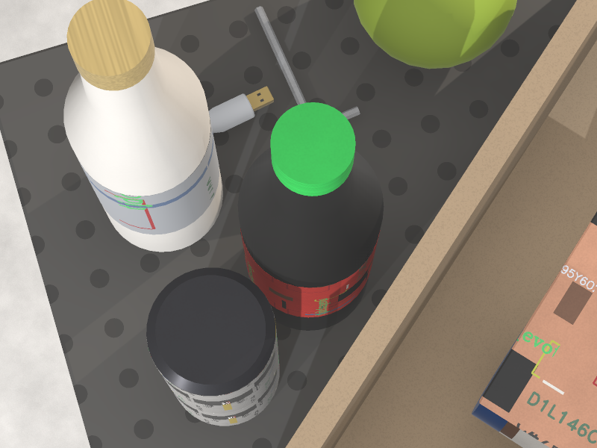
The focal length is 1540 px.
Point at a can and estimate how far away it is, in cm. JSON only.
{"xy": [216, 345], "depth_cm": 62.2}
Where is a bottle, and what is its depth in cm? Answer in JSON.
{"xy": [141, 129], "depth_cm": 60.3}
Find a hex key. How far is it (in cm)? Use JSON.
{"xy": [285, 63], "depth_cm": 78.5}
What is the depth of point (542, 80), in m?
0.609
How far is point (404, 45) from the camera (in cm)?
74.0
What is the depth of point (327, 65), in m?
0.789
